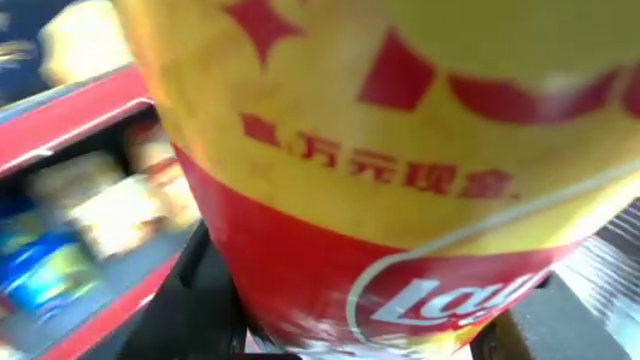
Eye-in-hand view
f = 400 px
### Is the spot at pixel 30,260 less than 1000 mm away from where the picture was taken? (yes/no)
Yes

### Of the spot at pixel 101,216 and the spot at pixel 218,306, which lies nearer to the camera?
spot at pixel 218,306

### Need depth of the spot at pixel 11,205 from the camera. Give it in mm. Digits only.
658

